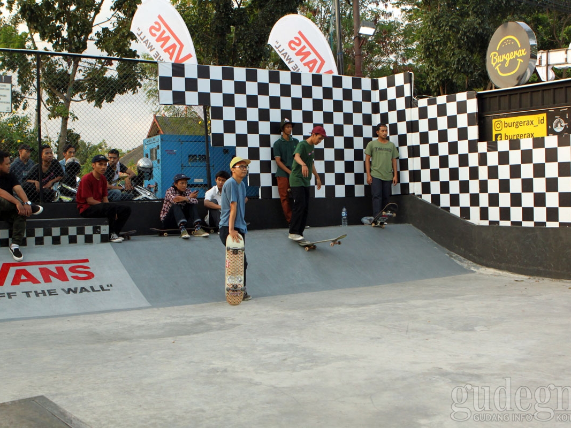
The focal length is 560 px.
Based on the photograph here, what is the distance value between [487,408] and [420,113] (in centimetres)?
633

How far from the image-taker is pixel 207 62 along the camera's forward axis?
18.9 m

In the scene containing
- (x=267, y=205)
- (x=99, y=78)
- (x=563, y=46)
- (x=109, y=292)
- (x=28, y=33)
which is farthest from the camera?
(x=563, y=46)

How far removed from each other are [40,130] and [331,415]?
5485mm

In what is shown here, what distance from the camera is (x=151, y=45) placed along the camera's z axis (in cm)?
788

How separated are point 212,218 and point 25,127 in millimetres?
2441

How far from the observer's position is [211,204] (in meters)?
7.21

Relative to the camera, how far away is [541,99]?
7.06 m

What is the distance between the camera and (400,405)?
245 centimetres

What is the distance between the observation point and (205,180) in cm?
779

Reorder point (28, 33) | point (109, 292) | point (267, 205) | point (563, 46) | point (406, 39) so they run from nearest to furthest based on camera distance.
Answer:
1. point (109, 292)
2. point (267, 205)
3. point (28, 33)
4. point (563, 46)
5. point (406, 39)

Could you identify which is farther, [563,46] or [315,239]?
[563,46]

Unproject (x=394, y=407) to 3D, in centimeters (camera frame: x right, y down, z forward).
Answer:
(47, 84, 242)

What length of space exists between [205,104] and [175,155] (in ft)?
2.71

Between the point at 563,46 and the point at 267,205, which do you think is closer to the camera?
the point at 267,205

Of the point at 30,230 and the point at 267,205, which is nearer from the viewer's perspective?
the point at 30,230

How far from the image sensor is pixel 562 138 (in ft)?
21.8

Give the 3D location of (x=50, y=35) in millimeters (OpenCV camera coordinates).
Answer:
(-6353, -4832, 15244)

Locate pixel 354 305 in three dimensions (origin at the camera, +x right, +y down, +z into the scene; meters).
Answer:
(0.63, 0.83, 5.08)

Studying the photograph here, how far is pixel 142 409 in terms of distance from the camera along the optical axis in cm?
246

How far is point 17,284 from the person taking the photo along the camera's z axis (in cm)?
548

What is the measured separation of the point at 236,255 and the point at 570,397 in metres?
3.42

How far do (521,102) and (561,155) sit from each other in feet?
3.23
